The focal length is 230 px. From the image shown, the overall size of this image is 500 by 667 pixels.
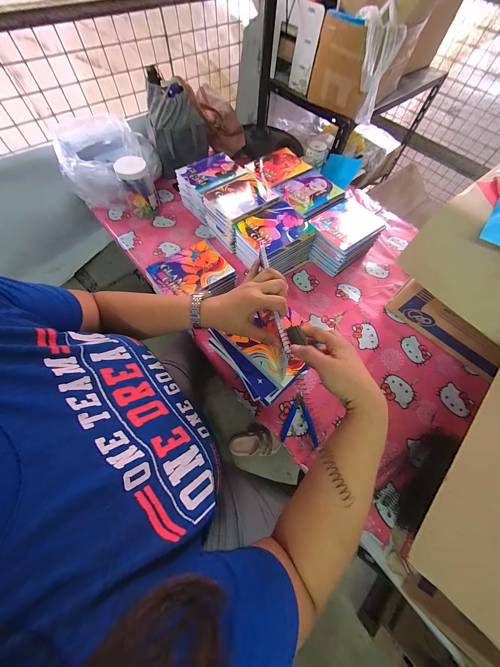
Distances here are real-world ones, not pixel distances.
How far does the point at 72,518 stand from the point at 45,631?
0.162 feet

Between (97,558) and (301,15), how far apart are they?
1.436 meters

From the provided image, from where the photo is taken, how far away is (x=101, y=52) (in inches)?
27.49

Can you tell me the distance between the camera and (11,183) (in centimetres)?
70.0

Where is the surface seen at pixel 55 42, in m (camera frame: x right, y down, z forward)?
(-0.529, -0.794, 0.622)

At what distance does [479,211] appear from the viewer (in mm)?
427

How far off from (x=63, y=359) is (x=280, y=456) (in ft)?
3.612

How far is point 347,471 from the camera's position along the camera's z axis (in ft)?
0.821

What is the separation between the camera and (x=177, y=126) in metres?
0.774

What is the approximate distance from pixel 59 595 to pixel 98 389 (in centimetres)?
15.8

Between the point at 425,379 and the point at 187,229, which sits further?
the point at 187,229

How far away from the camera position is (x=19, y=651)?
106 mm

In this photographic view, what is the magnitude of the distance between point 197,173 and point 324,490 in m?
0.909

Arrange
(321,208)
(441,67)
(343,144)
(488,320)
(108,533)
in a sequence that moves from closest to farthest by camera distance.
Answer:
(108,533)
(488,320)
(321,208)
(343,144)
(441,67)

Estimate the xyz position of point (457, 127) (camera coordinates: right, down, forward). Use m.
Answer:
(1.136, -1.126, 1.248)

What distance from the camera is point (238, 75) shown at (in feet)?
3.259

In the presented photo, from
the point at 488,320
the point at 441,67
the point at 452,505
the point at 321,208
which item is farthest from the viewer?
the point at 441,67

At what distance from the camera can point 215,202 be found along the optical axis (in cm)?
71.4

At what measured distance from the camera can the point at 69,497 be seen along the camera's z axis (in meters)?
0.160

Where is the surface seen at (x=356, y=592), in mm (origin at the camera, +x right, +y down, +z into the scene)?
(430, 1044, 918)

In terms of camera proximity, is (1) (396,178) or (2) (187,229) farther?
(1) (396,178)

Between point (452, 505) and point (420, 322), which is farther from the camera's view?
point (420, 322)

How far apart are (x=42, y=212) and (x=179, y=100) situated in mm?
602
